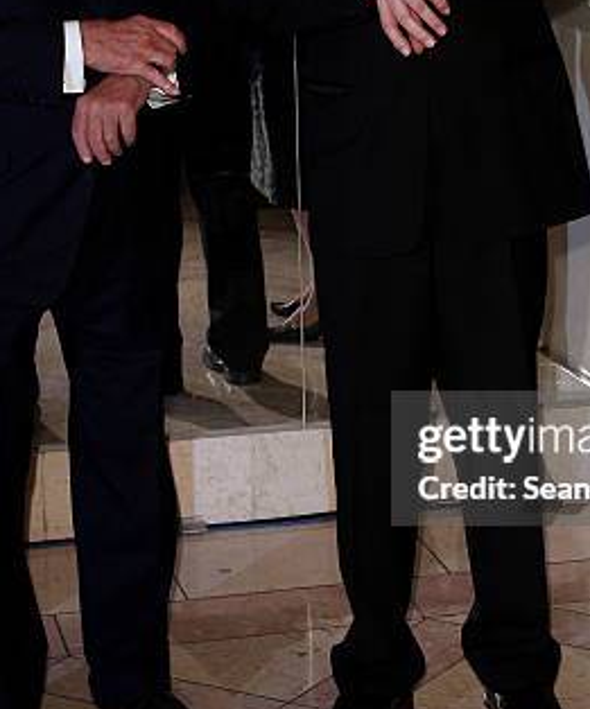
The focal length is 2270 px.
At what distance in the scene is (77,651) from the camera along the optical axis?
167 inches

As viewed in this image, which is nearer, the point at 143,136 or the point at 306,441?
the point at 143,136

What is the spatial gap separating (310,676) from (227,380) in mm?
908

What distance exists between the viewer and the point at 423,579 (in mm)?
4553

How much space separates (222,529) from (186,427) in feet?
0.78

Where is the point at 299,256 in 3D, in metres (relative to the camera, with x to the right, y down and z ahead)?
(0.01, -0.21, 4.77)

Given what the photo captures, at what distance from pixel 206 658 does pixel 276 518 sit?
0.74 metres

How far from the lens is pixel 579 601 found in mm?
4398

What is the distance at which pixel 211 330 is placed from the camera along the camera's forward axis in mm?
4734

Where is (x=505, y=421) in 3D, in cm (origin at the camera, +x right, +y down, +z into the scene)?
(34, 11, 367)

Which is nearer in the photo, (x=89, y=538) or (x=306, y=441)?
(x=89, y=538)

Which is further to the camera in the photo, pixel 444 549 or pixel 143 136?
pixel 444 549

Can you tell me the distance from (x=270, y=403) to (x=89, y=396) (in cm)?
117

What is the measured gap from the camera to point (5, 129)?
349cm

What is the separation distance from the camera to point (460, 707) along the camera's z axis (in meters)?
3.90

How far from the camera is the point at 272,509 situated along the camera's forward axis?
4.88 m

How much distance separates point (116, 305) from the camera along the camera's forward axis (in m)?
3.63

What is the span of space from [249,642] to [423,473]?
0.68 m

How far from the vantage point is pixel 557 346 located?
5085mm

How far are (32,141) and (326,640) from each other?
1237 millimetres

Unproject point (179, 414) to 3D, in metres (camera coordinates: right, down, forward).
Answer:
(-0.24, 0.13, 4.80)
